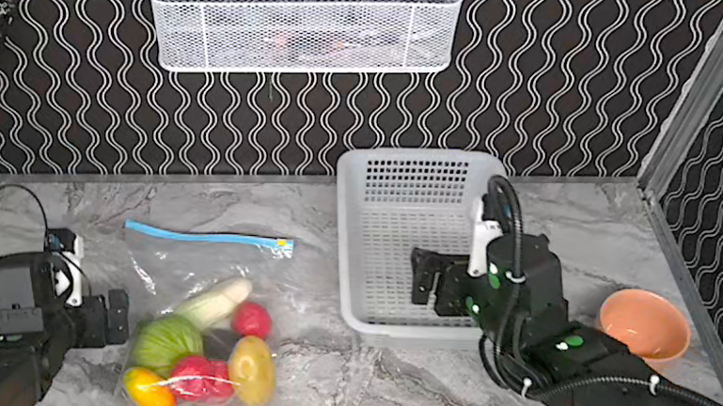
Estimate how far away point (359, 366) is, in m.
1.00
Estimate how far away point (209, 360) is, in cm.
92.2
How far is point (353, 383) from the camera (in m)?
0.98
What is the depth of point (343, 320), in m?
0.93
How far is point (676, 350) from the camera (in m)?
0.94
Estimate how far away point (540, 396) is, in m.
0.63
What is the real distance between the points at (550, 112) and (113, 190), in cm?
75.1
